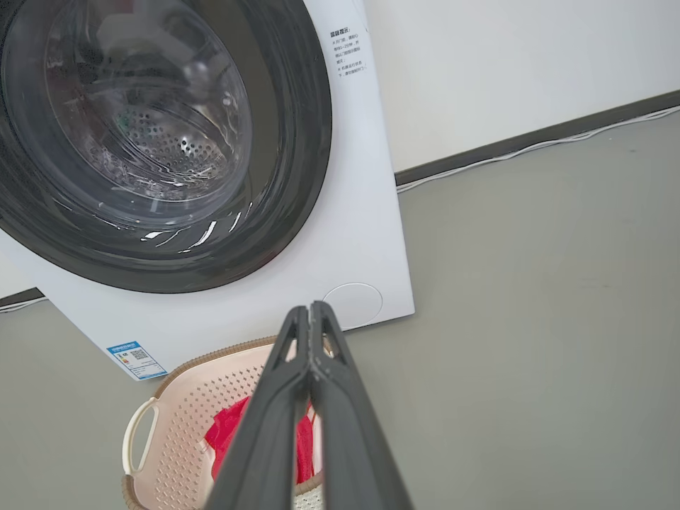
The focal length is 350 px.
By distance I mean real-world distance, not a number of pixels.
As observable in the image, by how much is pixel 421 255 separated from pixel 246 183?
0.504 m

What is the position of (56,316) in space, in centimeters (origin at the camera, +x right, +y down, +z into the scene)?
(-101.0, 21.5, 113.7)

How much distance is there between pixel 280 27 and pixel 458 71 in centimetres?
76.4

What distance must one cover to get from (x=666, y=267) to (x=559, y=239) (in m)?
0.182

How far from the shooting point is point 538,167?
3.426 ft

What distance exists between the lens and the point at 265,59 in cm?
42.3

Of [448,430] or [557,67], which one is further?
[557,67]

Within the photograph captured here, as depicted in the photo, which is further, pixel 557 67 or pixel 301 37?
pixel 557 67

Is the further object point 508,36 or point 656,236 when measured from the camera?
point 508,36

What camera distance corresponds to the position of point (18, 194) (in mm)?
462

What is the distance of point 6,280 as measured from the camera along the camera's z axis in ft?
4.177

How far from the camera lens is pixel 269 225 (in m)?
0.535

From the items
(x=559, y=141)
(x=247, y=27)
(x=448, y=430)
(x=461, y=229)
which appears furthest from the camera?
(x=559, y=141)

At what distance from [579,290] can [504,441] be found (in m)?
0.334

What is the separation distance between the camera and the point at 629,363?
21.11 inches

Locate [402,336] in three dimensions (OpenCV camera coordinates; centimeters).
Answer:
(12.1, 15.9, 68.8)

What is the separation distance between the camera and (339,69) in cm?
44.7

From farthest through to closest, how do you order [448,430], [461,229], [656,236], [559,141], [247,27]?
[559,141] → [461,229] → [656,236] → [448,430] → [247,27]

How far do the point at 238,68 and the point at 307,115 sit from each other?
9.8cm

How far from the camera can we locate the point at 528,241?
811 millimetres

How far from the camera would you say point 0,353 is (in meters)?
1.060

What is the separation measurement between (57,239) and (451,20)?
1.011 meters

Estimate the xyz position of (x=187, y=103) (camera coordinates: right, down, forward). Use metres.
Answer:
(-0.214, -0.214, 0.489)
